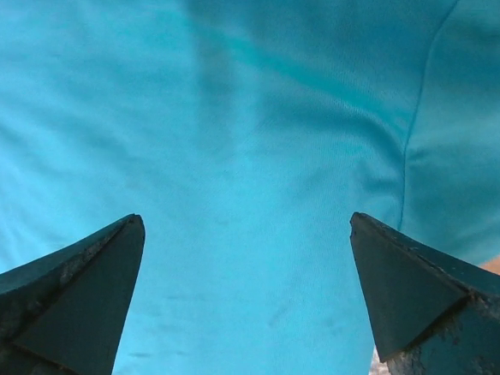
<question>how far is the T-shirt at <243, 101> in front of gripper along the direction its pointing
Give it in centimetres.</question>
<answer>8.3</answer>
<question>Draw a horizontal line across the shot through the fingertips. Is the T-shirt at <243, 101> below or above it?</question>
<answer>above</answer>
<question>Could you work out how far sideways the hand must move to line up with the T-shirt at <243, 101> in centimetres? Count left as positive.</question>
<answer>0.2</answer>
